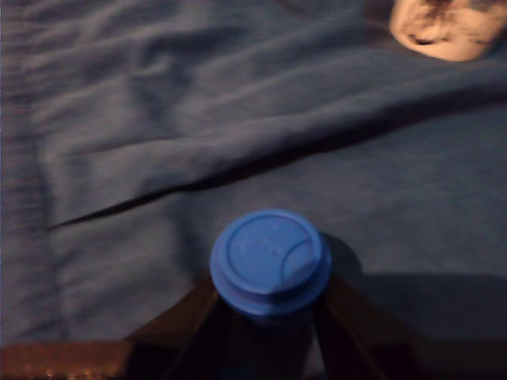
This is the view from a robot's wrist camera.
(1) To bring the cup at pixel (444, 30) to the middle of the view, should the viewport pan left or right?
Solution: right
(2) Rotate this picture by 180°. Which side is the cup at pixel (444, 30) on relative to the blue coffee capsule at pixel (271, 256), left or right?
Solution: left
